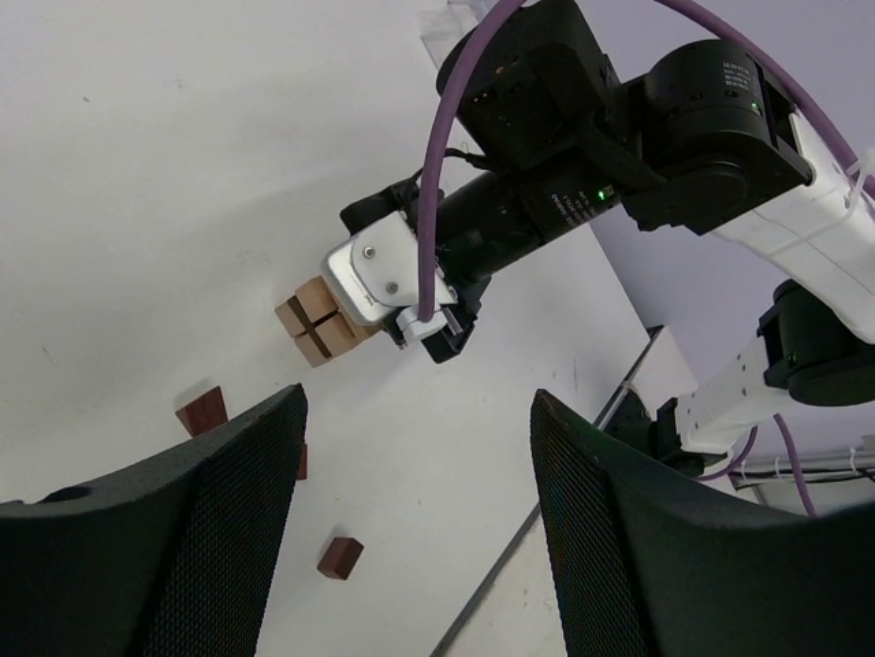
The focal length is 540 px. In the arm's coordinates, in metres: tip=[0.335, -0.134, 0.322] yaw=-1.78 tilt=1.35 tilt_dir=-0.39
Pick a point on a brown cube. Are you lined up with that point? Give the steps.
Brown cube: pixel (342, 555)
Where the gripper would land if lowered vertically: (158, 489)
Offset right in the picture ≈ 0.138 m
Offset up in the picture ≈ -0.040 m
Picture right, in the arm's axes = (cos(yaw), sin(yaw)) = (cos(-1.78), sin(-1.78)) = (-0.208, -0.978)
Picture up, in the arm's axes = (-sin(yaw), cos(yaw)) = (0.978, -0.208)
Move = offset right × picture right + offset up × picture up = 0.138 × (-0.208, -0.978) + (-0.040) × (0.978, -0.208) = (-0.068, -0.127) m
Target = tip + move = (0.335, -0.134) + (-0.068, -0.127) = (0.267, -0.261) m
Distance to move = √((-0.068)² + (-0.127)²) = 0.144 m
Lined up (within 0.02 m)? 0.144 ≥ 0.02, so no
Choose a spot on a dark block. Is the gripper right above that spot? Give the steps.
Dark block: pixel (205, 414)
Where the gripper would land if lowered vertically: (158, 489)
Offset right in the picture ≈ 0.018 m
Offset up in the picture ≈ 0.055 m
Picture right, in the arm's axes = (cos(yaw), sin(yaw)) = (cos(-1.78), sin(-1.78)) = (-0.208, -0.978)
Picture up, in the arm's axes = (-sin(yaw), cos(yaw)) = (0.978, -0.208)
Move = offset right × picture right + offset up × picture up = 0.018 × (-0.208, -0.978) + 0.055 × (0.978, -0.208) = (0.050, -0.029) m
Target = tip + move = (0.335, -0.134) + (0.050, -0.029) = (0.385, -0.163) m
Distance to move = √(0.050² + (-0.029)²) = 0.058 m
Lined up (within 0.02 m)? 0.058 ≥ 0.02, so no
